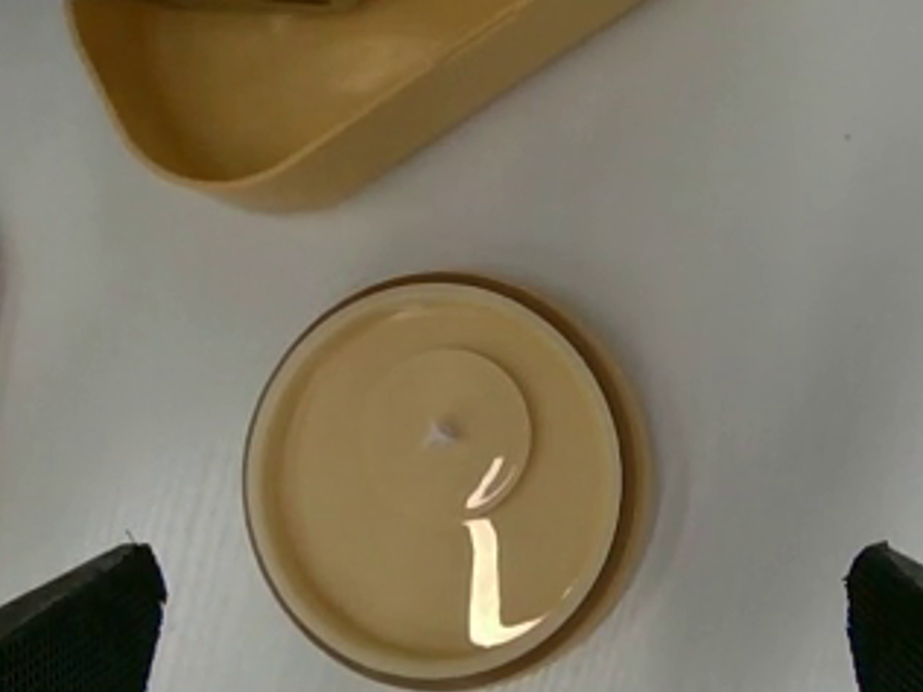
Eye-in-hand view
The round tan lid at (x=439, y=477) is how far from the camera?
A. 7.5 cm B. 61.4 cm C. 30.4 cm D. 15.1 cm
C
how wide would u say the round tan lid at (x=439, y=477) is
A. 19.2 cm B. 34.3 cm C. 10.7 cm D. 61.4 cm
C
